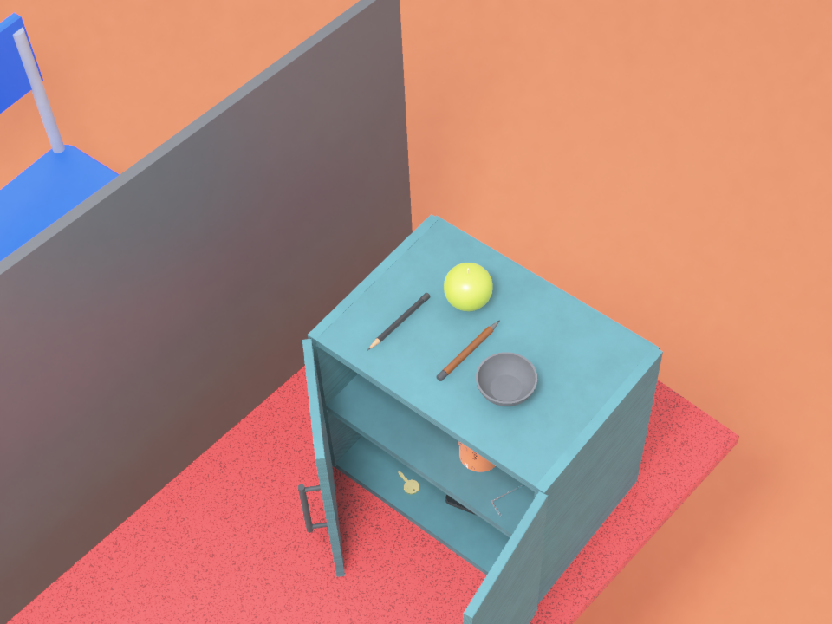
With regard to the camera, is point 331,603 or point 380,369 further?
point 331,603

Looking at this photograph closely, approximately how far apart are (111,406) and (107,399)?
0.023m

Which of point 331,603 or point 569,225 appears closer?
point 331,603

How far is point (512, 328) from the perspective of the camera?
6.782 feet

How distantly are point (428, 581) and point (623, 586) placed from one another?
2.780ft

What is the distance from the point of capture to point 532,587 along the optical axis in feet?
6.840

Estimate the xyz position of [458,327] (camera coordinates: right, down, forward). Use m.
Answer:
(0.065, 0.023, 2.071)

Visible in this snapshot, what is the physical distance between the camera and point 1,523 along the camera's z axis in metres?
2.284

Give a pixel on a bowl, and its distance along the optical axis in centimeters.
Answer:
[506,379], 200.8 centimeters

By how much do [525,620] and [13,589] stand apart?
0.928 m

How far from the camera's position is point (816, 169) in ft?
11.990

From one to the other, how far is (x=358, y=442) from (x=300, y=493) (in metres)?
0.337

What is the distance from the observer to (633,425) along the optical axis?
2120mm

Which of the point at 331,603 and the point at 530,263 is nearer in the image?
the point at 331,603

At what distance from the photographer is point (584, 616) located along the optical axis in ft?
9.594

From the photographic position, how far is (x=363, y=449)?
238.3 cm

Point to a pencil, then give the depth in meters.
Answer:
[400, 320], 2.071 meters

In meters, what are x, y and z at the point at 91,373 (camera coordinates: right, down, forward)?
(-0.532, 0.100, 2.240)

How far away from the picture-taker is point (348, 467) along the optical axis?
93.00 inches
